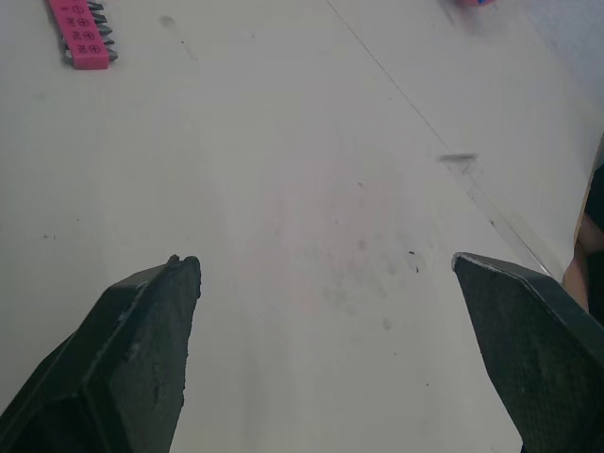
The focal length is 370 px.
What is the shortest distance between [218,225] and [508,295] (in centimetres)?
13.9

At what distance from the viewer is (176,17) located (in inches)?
8.61

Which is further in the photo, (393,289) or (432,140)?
(432,140)

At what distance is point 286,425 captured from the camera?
6.44 inches

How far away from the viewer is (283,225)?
20.6 centimetres

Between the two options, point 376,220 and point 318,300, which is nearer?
point 318,300

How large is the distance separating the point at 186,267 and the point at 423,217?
0.215 meters

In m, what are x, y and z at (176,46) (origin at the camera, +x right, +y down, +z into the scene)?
(-0.073, -0.103, 0.211)

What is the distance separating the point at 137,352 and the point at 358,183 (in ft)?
0.673

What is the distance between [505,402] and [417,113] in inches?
11.05

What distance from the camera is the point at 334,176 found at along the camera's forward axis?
0.240m

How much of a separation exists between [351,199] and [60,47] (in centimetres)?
17.5

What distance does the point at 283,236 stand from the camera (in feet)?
0.668

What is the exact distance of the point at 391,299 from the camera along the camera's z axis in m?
0.226

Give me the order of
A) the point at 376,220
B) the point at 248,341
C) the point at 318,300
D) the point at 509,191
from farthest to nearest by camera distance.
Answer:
the point at 509,191
the point at 376,220
the point at 318,300
the point at 248,341

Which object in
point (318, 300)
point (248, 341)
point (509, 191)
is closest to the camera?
point (248, 341)

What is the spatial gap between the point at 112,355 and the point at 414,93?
13.00 inches

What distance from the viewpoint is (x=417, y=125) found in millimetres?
311

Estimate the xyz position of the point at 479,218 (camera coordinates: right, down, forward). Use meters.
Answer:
(0.147, -0.007, 0.308)

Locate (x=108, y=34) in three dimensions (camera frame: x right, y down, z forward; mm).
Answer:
(-101, -99, 189)

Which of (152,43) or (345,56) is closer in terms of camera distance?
(152,43)

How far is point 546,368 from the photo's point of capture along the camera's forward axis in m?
0.064

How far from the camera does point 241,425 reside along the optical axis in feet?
0.501
